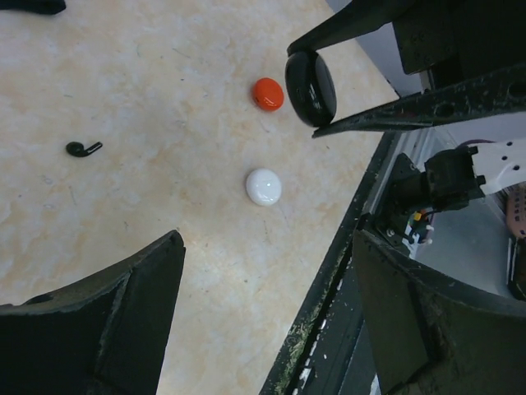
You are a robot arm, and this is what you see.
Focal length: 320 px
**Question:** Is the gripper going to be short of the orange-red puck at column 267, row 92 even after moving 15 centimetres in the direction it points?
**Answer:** yes

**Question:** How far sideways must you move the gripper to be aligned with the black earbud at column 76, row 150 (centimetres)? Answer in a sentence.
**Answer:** To be in line with the black earbud at column 76, row 150, the fingertips should slide 18.8 centimetres left.

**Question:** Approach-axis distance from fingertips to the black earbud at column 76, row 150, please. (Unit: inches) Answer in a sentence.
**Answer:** Ignoring sideways offset, the black earbud at column 76, row 150 is ahead of the fingertips along the approach axis by 5.9 inches.

